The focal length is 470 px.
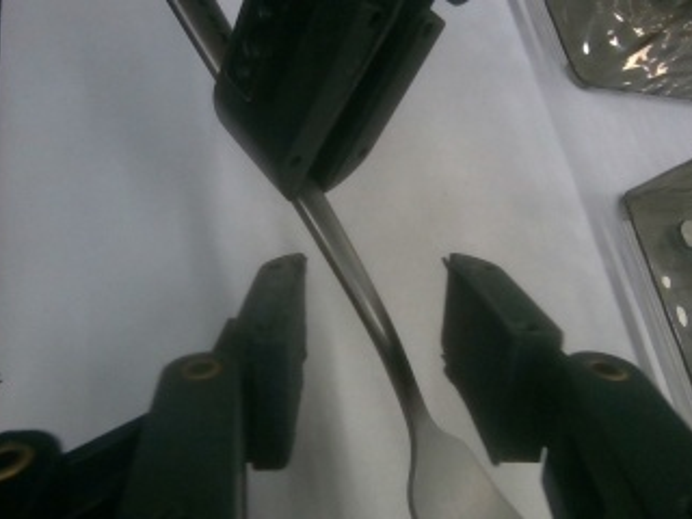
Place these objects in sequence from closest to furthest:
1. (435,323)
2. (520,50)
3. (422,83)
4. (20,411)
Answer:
(20,411) < (435,323) < (422,83) < (520,50)

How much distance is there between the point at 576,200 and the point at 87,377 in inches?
7.92

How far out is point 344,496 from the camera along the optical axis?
128 millimetres

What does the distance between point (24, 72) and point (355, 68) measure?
108mm

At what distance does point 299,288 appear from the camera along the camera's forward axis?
8.8 centimetres

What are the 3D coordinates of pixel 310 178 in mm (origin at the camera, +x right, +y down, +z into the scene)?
(-8, -17, 101)

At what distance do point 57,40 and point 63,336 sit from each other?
8.9 cm

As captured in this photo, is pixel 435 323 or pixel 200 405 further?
pixel 435 323

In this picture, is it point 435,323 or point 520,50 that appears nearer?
point 435,323

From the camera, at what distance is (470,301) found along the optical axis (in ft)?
0.29

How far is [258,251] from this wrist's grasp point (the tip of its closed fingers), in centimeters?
4.4

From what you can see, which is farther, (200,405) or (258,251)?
(258,251)

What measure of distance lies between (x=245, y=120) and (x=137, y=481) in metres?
0.06

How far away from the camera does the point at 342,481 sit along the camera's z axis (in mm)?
129

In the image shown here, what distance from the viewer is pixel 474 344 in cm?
8.7

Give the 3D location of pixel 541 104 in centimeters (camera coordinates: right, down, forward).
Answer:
(9.3, -7.4, 22.5)

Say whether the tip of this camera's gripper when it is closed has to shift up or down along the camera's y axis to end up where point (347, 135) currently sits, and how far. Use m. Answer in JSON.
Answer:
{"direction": "up", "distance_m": 0.031}

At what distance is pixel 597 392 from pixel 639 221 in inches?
7.27

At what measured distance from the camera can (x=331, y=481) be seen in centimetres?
12.8

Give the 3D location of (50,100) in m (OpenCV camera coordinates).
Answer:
(-0.083, -0.045, 0.130)

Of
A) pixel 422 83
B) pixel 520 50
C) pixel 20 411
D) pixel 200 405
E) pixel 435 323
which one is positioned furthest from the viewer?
pixel 520 50

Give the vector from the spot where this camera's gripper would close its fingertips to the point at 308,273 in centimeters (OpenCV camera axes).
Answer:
(-1.8, -0.2, 3.3)

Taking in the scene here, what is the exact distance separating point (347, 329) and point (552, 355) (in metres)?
0.08

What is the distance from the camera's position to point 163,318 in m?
0.12

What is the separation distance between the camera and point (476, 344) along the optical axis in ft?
0.28

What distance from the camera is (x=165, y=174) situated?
0.14 meters

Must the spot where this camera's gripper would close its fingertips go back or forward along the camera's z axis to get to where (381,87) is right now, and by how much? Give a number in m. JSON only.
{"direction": "back", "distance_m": 0.026}
